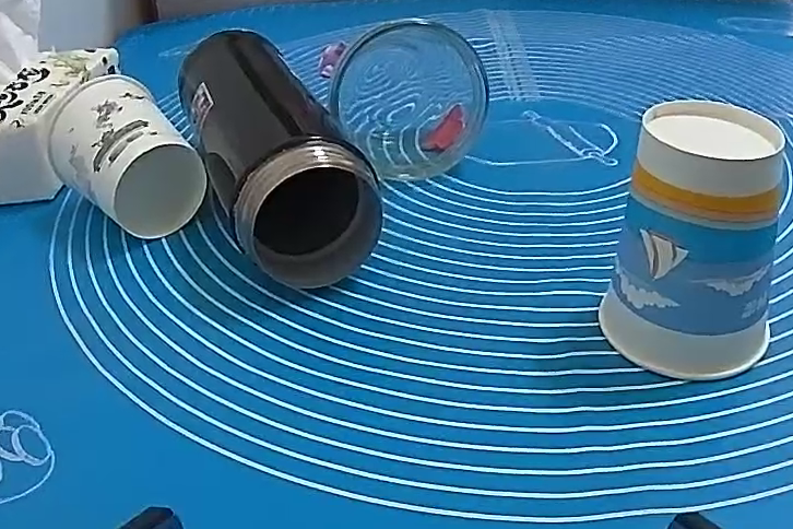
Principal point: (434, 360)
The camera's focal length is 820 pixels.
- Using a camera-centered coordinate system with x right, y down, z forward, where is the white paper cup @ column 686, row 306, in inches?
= (3.5, -0.3, 10.8)
